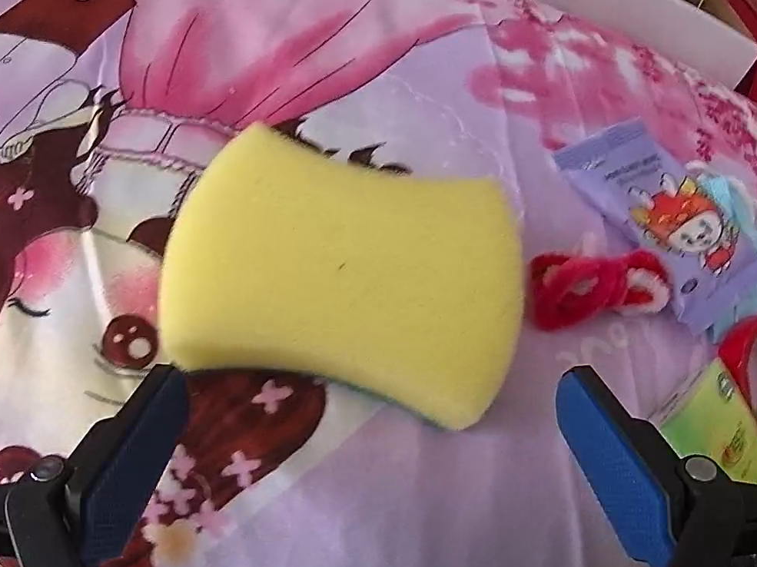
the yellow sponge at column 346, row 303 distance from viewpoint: 11.9 cm
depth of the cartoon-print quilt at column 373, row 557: 10.9 cm
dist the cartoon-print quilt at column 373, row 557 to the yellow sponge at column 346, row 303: 7.2 cm
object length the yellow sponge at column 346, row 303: 9.9 cm
